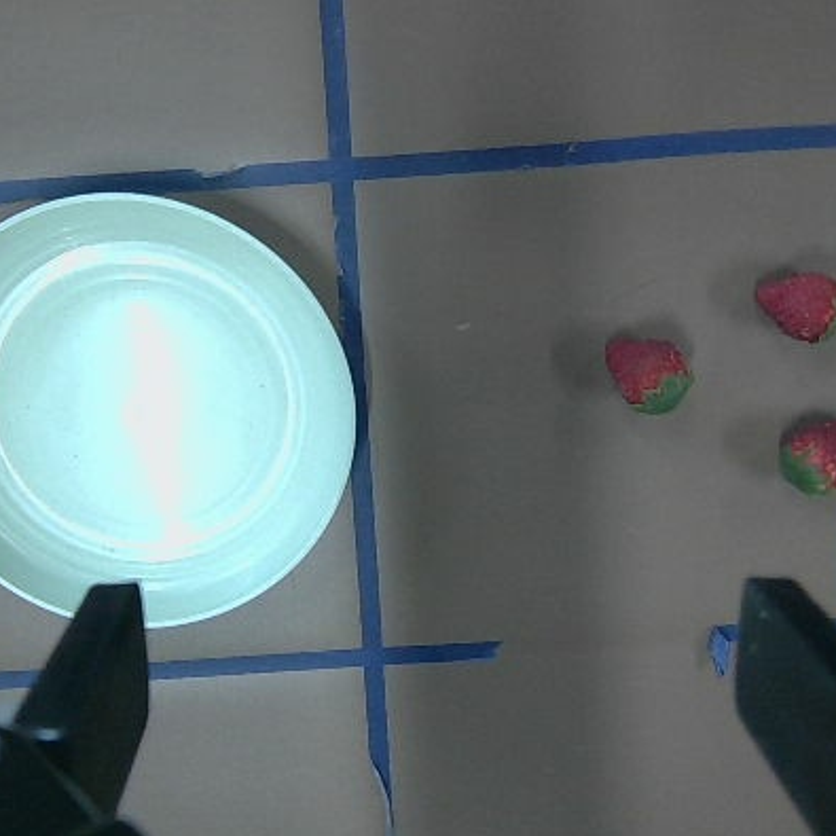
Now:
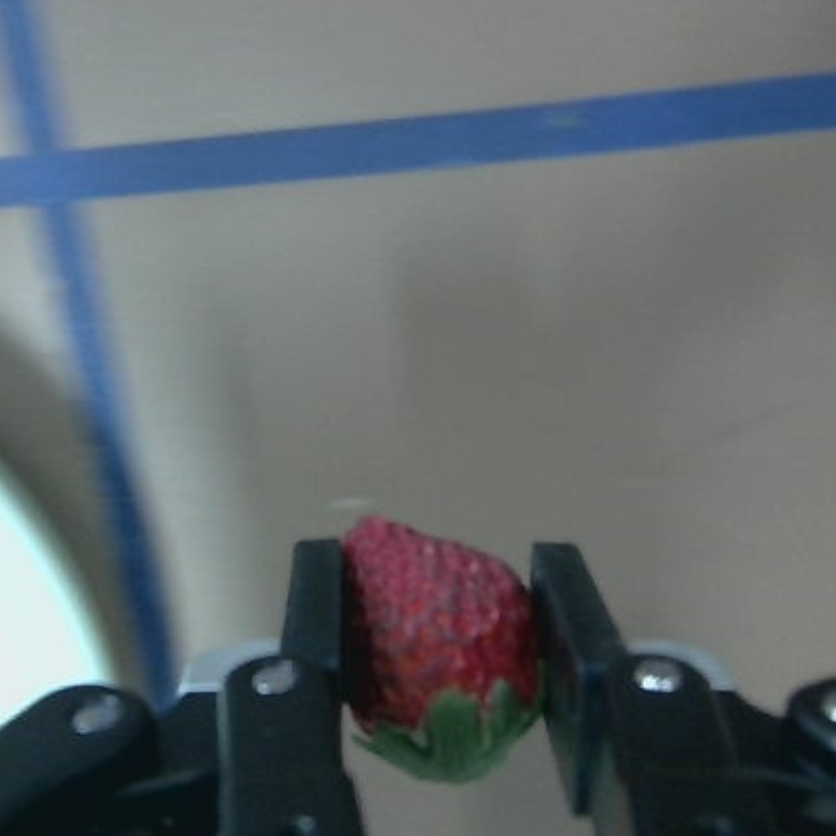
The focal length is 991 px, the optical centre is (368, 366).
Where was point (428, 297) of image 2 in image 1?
[505, 225]
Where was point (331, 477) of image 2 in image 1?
[457, 310]
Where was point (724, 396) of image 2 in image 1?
[631, 270]
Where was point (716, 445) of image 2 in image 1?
[628, 293]
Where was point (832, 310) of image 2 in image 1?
[675, 232]
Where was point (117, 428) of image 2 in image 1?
[358, 287]
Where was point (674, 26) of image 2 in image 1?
[610, 113]
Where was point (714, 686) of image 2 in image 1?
on the gripper
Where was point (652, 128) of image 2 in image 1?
[601, 154]
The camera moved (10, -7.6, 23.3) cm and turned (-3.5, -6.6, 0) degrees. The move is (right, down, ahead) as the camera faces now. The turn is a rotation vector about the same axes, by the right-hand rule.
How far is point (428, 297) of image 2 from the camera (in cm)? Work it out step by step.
Same point in image 1: (505, 225)
Lens distortion: small
With the camera's turn undone = (505, 225) rotated by (3.5, 6.6, 0) degrees = (626, 159)
Disparity in x = 626 - 428 = 198 px
Pixels from centre = 626 - 368 = 258 px
Depth = (focal length * move right - pixels from centre * move ahead) / disparity = (991 * 10 - 258 * 23.3) / 198 = (9910 - 6011.4) / 198 = 3898.6 / 198 = 19.7 cm
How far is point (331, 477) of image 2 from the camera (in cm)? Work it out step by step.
Same point in image 1: (457, 310)
Lens distortion: small
With the camera's turn undone = (457, 310) rotated by (3.5, 6.6, 0) degrees = (575, 247)
Disparity in x = 575 - 331 = 244 px
Pixels from centre = 575 - 368 = 207 px
Depth = (focal length * move right - pixels from centre * move ahead) / disparity = (991 * 10 - 207 * 23.3) / 244 = (9910 - 4823.1) / 244 = 5086.9 / 244 = 20.8 cm
